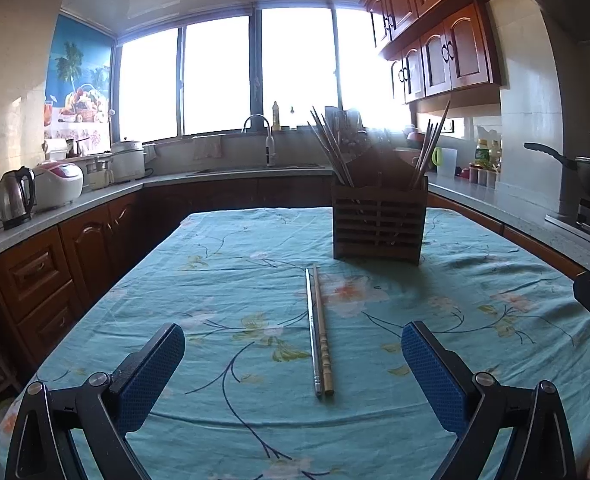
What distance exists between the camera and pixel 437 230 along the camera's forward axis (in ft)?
1.762

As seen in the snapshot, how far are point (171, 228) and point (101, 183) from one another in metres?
0.625

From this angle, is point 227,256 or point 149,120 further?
point 149,120

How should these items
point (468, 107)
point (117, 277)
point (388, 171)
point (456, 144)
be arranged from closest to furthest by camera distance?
point (388, 171)
point (117, 277)
point (468, 107)
point (456, 144)

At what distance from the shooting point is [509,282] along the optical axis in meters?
0.300

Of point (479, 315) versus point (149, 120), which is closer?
point (479, 315)

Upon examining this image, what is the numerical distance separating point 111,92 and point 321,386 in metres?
2.664

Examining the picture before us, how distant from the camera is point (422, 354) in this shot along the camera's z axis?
0.088 meters

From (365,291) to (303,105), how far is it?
6.363ft

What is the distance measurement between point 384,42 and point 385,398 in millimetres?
2001

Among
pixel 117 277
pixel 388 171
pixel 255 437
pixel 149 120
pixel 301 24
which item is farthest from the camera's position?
pixel 149 120

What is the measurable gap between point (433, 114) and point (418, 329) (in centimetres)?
210.0

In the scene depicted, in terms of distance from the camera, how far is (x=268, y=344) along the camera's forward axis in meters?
0.230

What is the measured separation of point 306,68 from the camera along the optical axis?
5.949 ft

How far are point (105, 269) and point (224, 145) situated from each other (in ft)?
3.962

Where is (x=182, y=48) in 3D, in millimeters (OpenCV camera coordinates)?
(-940, -1629, 1680)

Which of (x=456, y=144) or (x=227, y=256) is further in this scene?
(x=456, y=144)

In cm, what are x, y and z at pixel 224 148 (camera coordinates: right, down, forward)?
(-50.6, -66.8, 181.1)

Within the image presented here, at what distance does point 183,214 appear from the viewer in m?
1.418

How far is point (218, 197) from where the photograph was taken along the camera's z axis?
139.7cm

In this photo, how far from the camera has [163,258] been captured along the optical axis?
1.385 feet

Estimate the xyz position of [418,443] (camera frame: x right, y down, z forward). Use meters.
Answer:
(0.082, 0.132, 0.121)

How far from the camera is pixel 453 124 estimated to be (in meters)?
1.418
